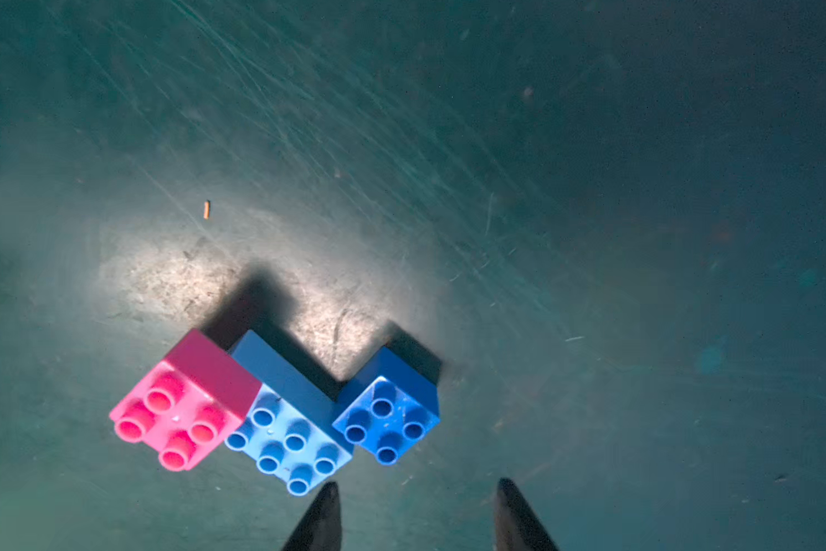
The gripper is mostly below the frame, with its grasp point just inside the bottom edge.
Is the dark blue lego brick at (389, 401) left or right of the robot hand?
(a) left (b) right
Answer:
(a)
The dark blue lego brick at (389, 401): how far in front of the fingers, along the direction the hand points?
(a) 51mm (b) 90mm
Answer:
(a)
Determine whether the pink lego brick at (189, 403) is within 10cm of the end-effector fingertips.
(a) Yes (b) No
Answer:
(a)
